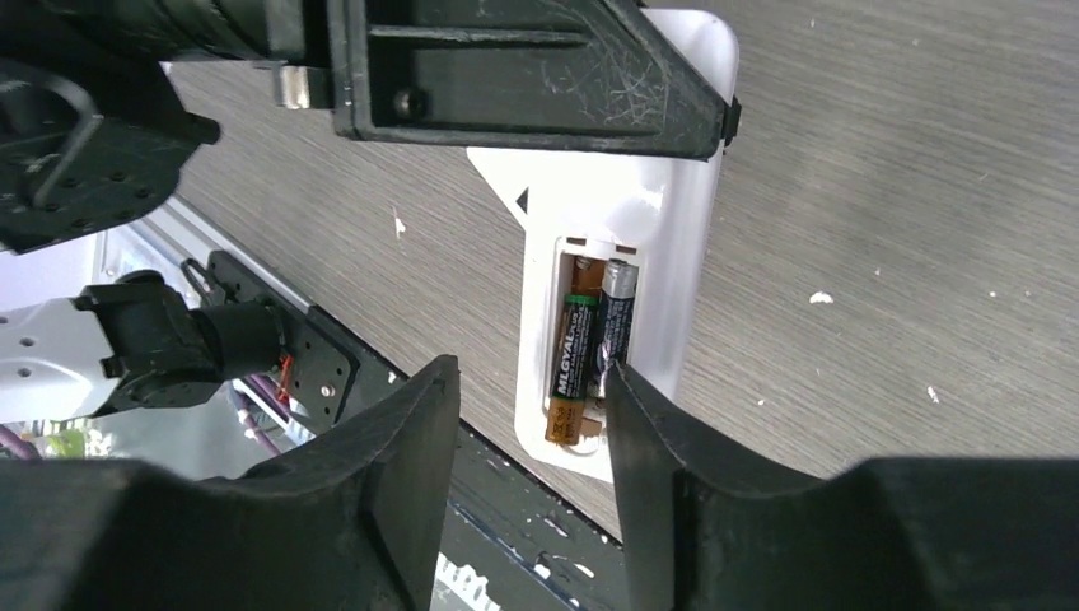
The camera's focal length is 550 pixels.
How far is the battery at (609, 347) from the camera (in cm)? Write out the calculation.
Actual size ≈ 3.8 cm
Opposite edges: (603, 398), (621, 262)
Apparent size = √((621 - 603)² + (398 - 262)²) = 137 px
Depth = focal length · actual size / apparent size = 550 · 3.8 / 137 = 15.3 cm
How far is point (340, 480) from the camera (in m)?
0.065
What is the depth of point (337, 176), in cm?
42.6
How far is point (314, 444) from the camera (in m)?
0.087
